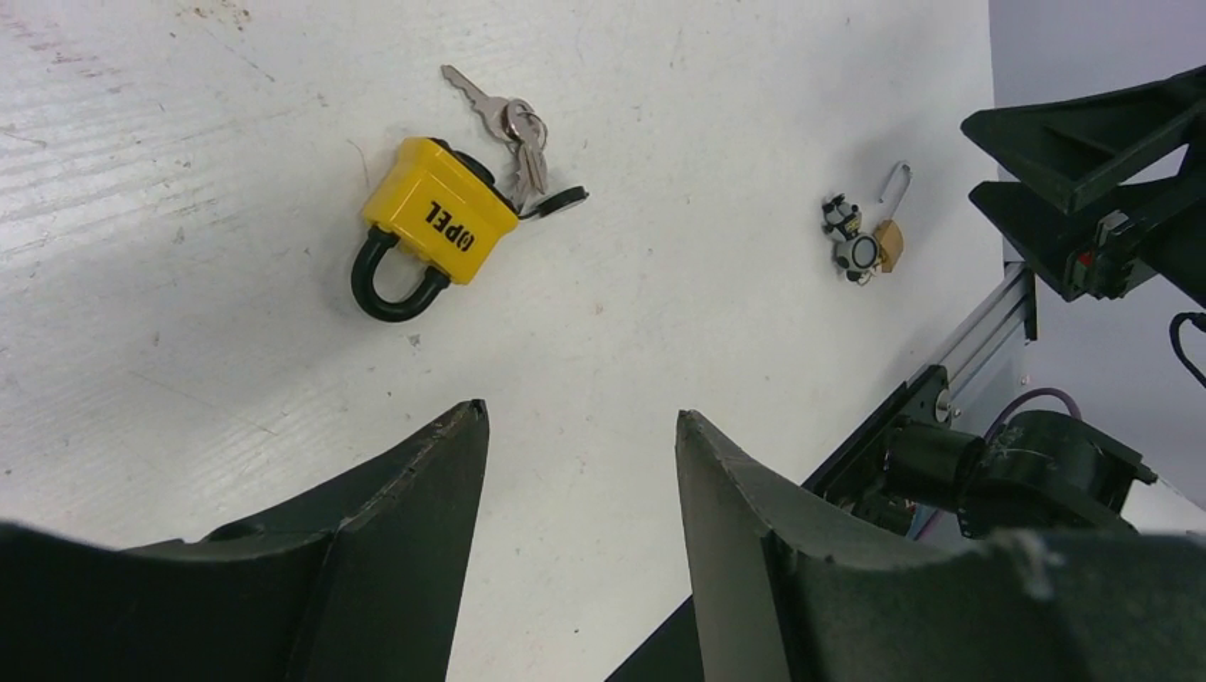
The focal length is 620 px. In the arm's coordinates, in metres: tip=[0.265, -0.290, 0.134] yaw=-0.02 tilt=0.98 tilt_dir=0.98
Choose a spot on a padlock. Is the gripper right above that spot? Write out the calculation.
Padlock: pixel (437, 212)
Going straight down, the gripper lands at: (392, 362)
Gap right in the image ~ 0.007 m
Gap up in the image ~ 0.057 m
Image right, in the arm's axes = (cos(yaw), sin(yaw)) = (cos(-0.02), sin(-0.02)) = (1.000, -0.020)
Image up, in the arm's axes = (-sin(yaw), cos(yaw)) = (0.020, 1.000)
Move = gap right * image right + gap up * image up = 0.007 * (1.000, -0.020) + 0.057 * (0.020, 1.000) = (0.008, 0.057) m
Target = tip + move = (0.265, -0.290) + (0.008, 0.057) = (0.273, -0.233) m
Distance to move = sqrt(0.008**2 + 0.057**2) = 0.058 m
Lined up (within 0.02 m)? 0.058 >= 0.02, so no
